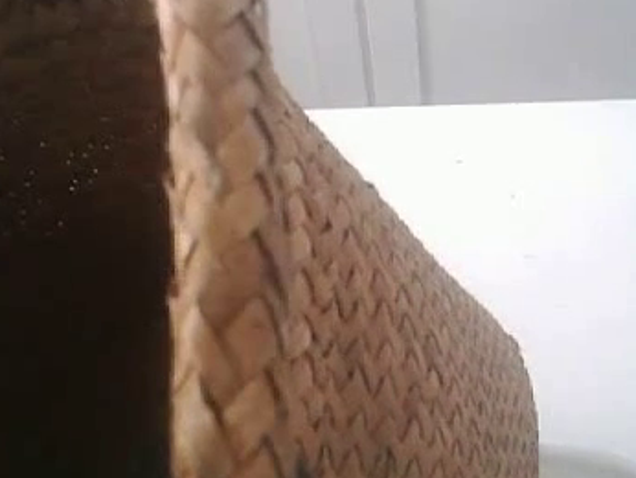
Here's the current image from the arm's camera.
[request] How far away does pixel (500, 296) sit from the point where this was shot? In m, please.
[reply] 0.492
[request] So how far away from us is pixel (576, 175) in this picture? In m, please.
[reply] 0.550
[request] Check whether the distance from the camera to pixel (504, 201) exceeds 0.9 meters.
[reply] No.
